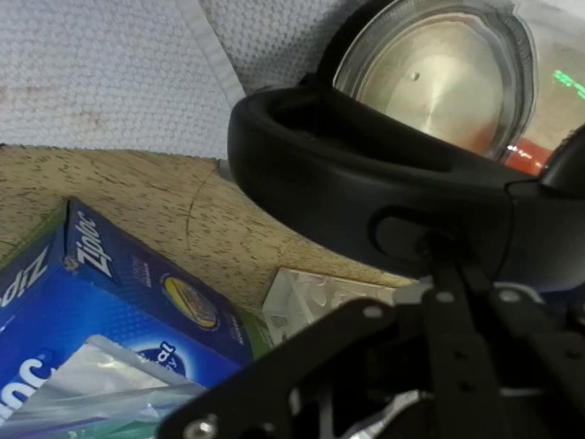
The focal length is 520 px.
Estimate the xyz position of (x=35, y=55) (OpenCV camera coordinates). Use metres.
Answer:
(-0.103, -0.066, 0.223)

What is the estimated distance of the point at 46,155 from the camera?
11.44 inches

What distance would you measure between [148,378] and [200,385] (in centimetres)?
2.8

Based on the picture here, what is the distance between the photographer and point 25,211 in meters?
0.301

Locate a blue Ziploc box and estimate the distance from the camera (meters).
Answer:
[78, 325], 0.255 meters

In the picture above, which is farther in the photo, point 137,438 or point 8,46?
point 137,438

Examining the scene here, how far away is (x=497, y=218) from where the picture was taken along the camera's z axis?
0.161m

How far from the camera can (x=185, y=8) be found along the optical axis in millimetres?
242

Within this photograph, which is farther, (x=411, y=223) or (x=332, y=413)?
(x=411, y=223)

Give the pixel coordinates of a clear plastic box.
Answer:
[317, 300]

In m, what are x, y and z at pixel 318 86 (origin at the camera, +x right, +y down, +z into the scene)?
(0.014, -0.070, 0.270)

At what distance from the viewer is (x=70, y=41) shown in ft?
0.746

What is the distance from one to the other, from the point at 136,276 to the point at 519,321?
0.730 feet

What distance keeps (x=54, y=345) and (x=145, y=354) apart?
4.2 centimetres

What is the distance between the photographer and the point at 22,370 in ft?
0.843

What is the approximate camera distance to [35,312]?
24.8cm

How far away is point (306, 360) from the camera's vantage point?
103 millimetres

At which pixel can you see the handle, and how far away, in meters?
[323, 170], 0.174 meters

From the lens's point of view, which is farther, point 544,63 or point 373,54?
point 373,54

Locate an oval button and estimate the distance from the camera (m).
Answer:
(401, 237), 0.167 m
